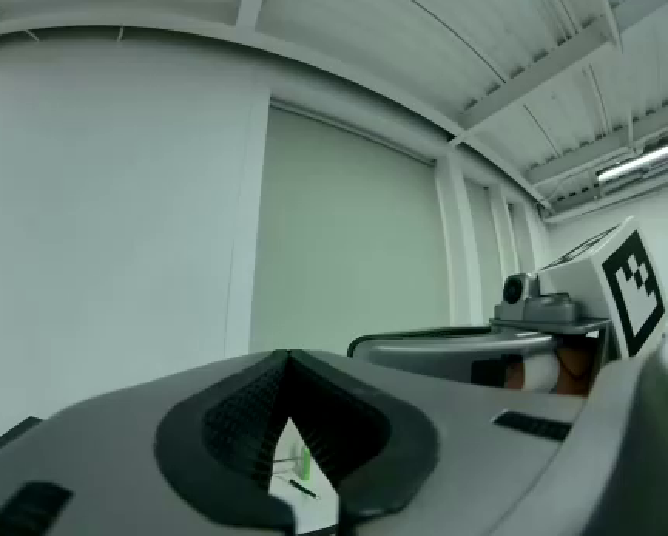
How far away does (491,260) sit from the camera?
7.956ft

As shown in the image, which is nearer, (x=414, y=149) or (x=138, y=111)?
(x=138, y=111)

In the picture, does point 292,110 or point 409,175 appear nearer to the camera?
point 292,110

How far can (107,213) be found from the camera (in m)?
0.62

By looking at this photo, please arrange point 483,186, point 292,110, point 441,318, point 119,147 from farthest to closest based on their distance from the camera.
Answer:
point 483,186
point 441,318
point 292,110
point 119,147

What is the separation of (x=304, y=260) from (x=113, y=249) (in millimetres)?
903

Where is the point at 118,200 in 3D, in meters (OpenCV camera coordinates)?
(-0.846, -0.253, 0.651)

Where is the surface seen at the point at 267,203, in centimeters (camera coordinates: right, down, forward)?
(-34.9, -34.6, 117.0)

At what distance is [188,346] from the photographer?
0.76 m

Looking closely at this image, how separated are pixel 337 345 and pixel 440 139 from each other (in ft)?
6.55

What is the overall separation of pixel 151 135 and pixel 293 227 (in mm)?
853

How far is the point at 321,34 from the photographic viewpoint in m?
1.08

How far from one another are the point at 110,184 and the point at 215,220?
1.580 feet

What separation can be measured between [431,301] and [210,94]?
198.3cm

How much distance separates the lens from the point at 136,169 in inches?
27.34

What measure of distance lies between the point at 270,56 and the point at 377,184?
1.16 metres

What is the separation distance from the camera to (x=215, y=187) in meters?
0.87

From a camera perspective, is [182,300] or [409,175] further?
[409,175]

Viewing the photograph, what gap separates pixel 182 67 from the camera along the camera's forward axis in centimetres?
81.4

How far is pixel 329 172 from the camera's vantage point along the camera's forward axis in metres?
1.43

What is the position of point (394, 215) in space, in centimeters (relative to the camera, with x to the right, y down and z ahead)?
(44.6, -37.5, 168.6)

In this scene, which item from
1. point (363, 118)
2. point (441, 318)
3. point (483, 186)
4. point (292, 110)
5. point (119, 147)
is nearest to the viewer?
point (119, 147)

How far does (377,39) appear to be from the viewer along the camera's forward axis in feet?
3.81
